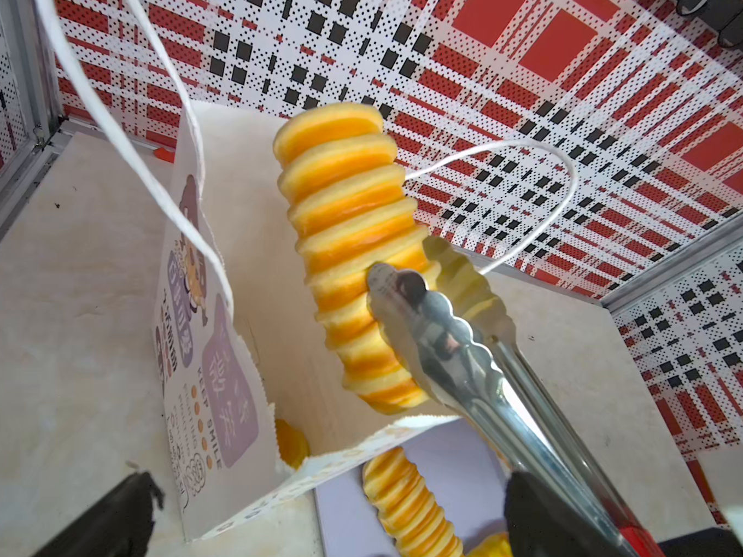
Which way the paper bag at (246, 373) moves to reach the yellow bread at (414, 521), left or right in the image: right.
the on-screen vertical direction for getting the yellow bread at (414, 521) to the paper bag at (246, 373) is up
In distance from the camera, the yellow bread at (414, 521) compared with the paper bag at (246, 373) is farther.
